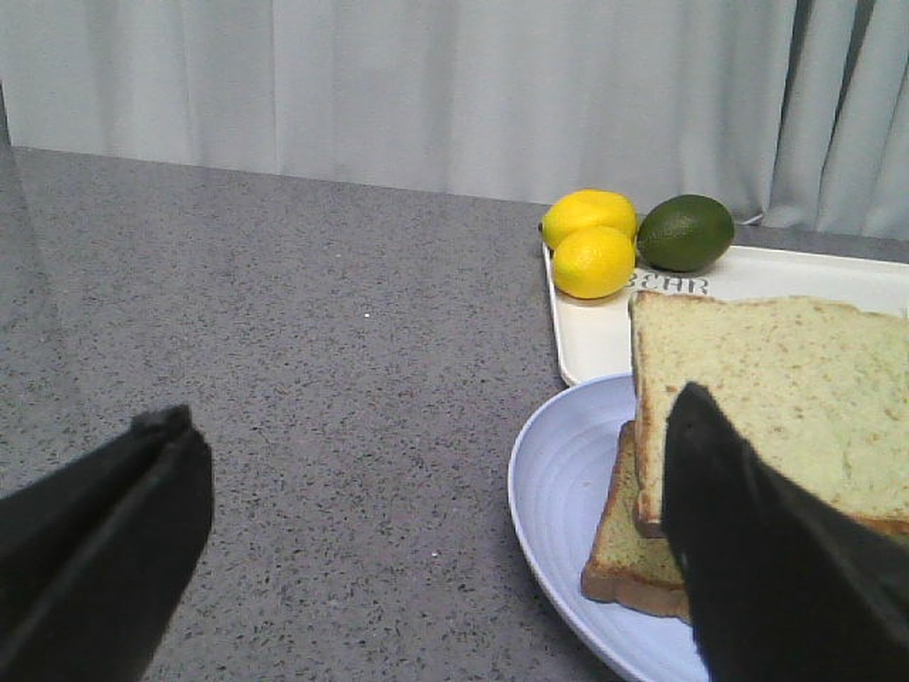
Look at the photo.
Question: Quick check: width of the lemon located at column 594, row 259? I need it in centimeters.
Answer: Around 6.4 centimeters

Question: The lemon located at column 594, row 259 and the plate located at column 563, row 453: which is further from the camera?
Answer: The lemon

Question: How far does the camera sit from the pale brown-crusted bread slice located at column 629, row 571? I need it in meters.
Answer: Around 0.303 meters

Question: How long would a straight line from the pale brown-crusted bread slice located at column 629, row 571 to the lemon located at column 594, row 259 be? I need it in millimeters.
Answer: Around 282 millimeters

